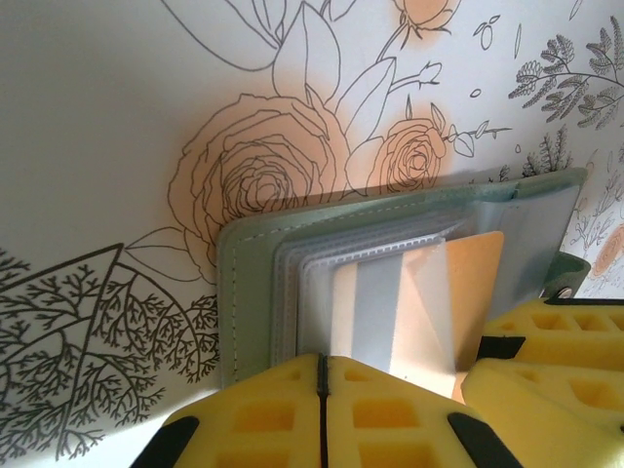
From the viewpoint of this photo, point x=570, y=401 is 94mm away.
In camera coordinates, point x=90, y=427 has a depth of 77mm.
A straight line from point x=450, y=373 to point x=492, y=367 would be 15mm long.
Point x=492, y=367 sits 110mm from the camera.
